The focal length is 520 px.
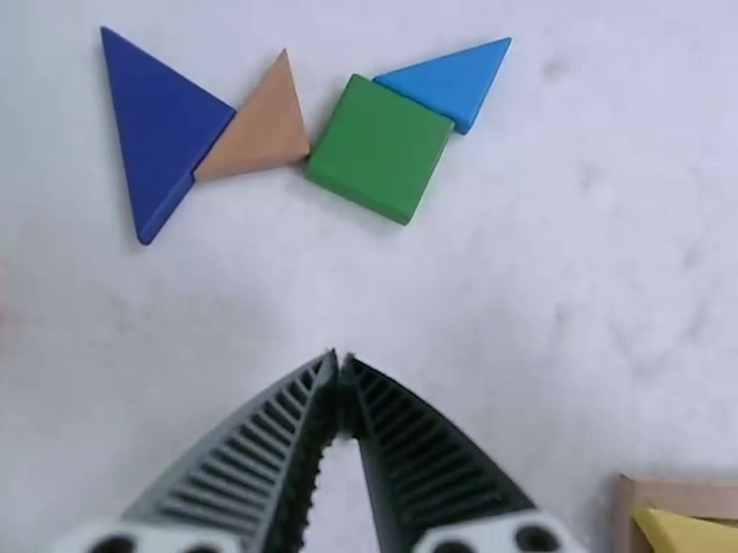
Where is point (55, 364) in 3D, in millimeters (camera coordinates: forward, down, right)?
(153, 25, -92)

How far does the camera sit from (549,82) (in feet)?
0.58

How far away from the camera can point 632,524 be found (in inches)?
6.24

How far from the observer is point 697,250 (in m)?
0.17

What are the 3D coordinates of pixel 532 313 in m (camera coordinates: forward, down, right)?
(0.167, 0.011, 0.052)

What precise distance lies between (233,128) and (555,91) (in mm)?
108

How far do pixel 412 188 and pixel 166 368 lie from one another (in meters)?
0.09

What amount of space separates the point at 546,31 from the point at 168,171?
135 mm

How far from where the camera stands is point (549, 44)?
180mm

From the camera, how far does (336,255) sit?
16.5cm

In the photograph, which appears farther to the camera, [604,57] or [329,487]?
[604,57]

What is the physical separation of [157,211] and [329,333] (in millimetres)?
64

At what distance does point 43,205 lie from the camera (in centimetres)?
15.9

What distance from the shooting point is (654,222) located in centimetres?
17.4

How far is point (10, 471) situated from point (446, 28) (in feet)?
0.63

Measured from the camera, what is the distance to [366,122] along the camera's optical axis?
167mm

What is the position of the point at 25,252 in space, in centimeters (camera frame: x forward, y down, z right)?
(15.7, -0.8, -10.3)

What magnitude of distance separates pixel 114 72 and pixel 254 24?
47 mm

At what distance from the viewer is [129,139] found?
16.1cm

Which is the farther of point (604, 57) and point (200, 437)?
point (604, 57)
